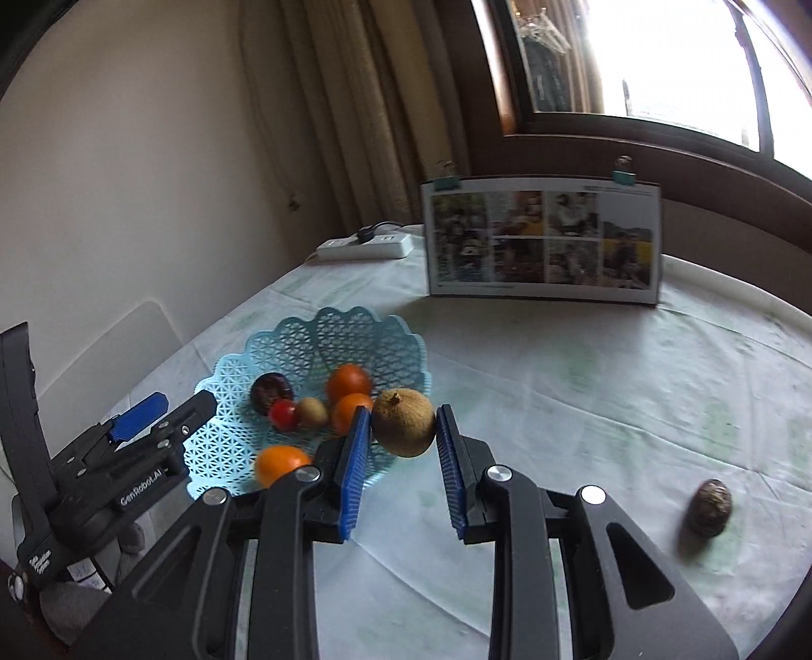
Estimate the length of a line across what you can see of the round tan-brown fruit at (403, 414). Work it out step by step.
Actual span: about 2.7 cm
Edge pixels: (403, 388), (403, 457)
Span in pixels = 457 - 388 = 69 px
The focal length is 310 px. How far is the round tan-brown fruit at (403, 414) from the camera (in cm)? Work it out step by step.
Distance = focal length * actual span / span in pixels = 310 * 2.7 / 69 = 12.1 cm
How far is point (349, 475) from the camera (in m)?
0.080
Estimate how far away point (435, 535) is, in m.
0.165
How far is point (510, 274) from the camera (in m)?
0.344
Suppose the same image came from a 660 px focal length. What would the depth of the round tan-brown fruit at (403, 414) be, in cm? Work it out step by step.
Distance = focal length * actual span / span in pixels = 660 * 2.7 / 69 = 25.8 cm
